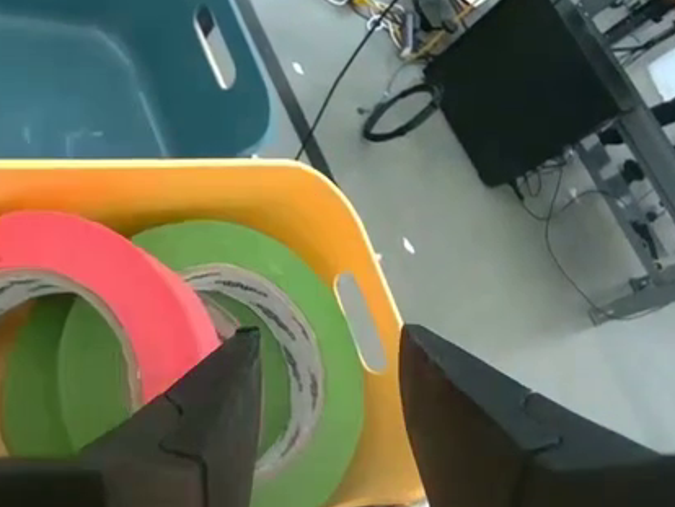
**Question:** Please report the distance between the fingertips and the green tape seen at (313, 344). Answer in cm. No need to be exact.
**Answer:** 12 cm

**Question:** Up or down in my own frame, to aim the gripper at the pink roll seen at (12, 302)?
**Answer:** Down

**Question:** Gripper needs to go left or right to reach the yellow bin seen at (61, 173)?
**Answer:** Left

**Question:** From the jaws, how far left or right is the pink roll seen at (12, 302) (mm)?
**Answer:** Left by 102 mm

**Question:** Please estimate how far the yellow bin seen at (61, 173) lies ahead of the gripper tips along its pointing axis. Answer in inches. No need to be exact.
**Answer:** 3 in

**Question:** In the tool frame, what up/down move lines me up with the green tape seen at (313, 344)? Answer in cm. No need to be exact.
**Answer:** Down by 6 cm

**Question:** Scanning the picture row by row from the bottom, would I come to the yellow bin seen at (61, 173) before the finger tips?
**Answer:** No

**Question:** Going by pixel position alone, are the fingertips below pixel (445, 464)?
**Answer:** No

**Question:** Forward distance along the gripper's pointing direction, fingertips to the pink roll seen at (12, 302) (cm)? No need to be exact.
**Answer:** 6 cm

